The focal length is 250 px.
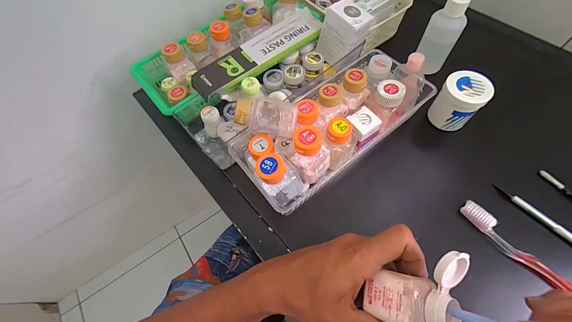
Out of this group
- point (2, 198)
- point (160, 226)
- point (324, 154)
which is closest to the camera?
point (324, 154)

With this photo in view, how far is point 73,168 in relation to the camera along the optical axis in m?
0.561

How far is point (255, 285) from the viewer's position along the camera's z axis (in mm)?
246

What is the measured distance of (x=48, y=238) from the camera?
65.9 centimetres

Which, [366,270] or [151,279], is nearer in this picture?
[366,270]

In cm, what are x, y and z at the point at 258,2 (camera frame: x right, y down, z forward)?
(-4.6, -26.4, 42.4)

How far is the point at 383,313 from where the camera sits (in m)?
0.212

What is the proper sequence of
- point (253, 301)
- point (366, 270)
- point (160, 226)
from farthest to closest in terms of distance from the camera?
point (160, 226), point (253, 301), point (366, 270)

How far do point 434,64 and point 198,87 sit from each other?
1.193 feet

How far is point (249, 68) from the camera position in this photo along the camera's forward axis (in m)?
0.346

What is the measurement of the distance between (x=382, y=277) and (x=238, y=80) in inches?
11.23

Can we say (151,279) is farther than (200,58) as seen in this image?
Yes

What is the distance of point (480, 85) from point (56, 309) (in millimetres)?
1253

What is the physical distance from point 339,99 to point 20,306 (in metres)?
1.051

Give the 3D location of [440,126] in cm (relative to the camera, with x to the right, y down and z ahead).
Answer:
(22.5, -5.0, 36.9)

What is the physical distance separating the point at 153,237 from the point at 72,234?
261mm

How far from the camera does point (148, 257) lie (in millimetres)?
929

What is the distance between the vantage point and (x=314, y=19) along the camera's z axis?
380 mm

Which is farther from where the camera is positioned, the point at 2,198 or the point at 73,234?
the point at 73,234

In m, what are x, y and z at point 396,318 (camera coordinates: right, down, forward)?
(0.090, 0.128, 0.206)

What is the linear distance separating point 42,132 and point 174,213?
56.7 cm

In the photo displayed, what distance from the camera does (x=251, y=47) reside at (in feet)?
1.171

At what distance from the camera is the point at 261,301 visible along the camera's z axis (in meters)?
0.241
